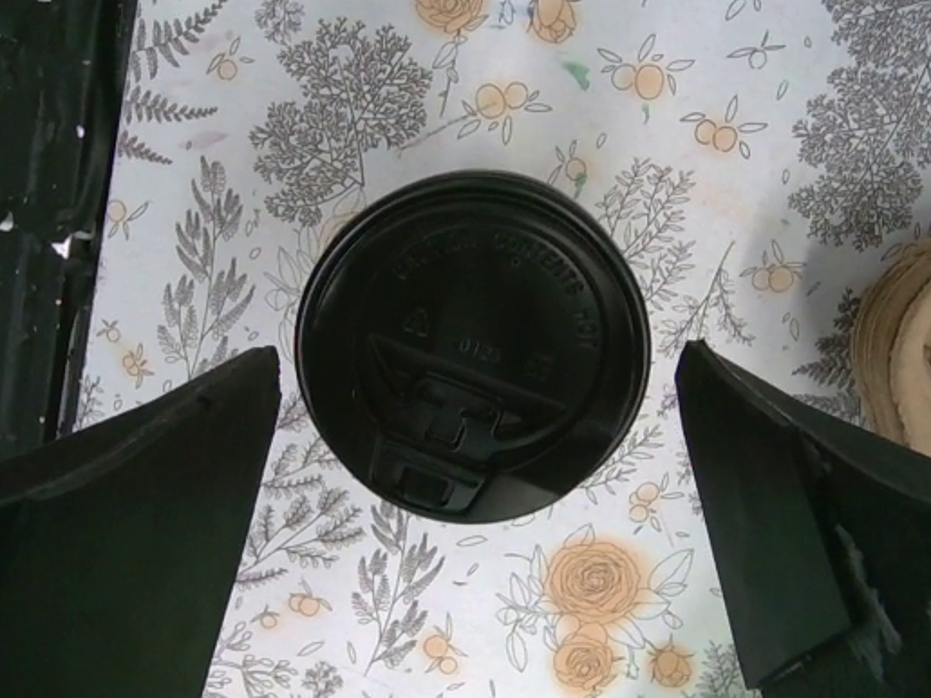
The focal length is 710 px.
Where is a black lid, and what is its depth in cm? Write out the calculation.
Position in the image: (474, 326)
Edges: (336, 456), (609, 238)
Apparent span = sqrt((609 - 336)^2 + (456 - 238)^2) = 349 px
True span: about 8.3 cm
Depth = focal length * true span / apparent span = 710 * 8.3 / 349 = 16.9 cm
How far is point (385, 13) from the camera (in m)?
0.268
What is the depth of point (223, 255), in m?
0.287
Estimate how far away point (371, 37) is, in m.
0.270
